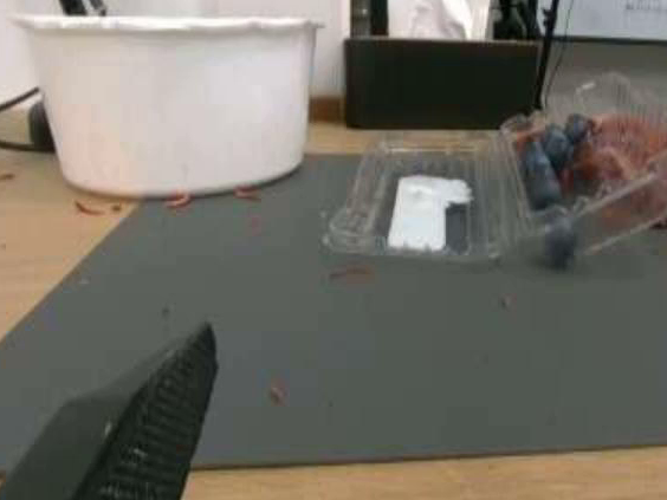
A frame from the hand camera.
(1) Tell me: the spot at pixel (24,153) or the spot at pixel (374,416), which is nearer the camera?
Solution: The spot at pixel (374,416) is closest.
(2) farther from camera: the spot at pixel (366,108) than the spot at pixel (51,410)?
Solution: yes
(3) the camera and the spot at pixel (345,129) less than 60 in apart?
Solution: yes
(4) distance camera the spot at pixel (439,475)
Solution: It's 6.7 in away.
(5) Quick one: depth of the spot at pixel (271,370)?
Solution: 8.8 in.
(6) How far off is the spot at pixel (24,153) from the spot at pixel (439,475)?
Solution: ~20.2 in
